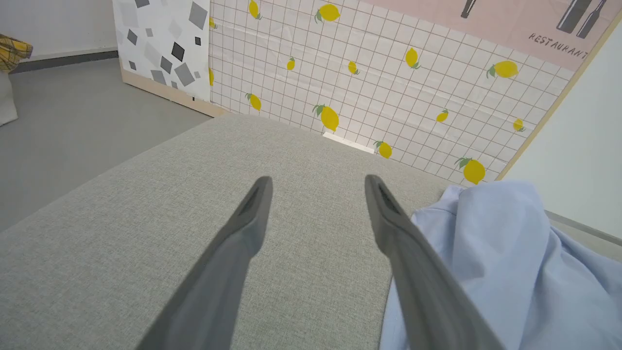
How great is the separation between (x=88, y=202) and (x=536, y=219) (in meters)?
0.46

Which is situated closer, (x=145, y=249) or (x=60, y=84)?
(x=145, y=249)

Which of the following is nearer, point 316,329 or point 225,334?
point 225,334

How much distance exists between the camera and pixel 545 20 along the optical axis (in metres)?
0.62

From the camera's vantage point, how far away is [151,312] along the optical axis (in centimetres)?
16.8

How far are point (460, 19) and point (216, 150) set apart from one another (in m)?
0.79

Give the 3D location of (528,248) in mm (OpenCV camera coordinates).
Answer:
(215, 81, 224)

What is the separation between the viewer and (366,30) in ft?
2.54

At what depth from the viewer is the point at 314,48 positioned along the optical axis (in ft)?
2.78

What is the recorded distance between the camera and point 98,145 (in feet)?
2.70

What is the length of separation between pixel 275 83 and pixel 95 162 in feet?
2.23

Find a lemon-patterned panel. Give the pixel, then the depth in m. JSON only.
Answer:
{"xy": [389, 73], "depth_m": 0.813}

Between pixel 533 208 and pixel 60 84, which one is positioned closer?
pixel 533 208

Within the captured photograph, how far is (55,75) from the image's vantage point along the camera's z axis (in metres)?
1.17

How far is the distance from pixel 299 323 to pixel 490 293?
170mm

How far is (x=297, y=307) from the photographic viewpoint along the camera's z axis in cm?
19.0

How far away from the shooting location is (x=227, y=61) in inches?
38.27

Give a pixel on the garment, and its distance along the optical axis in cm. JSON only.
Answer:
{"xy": [510, 253], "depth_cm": 22.0}

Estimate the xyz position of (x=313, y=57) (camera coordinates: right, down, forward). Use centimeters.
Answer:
(1.4, -39.7, 86.3)
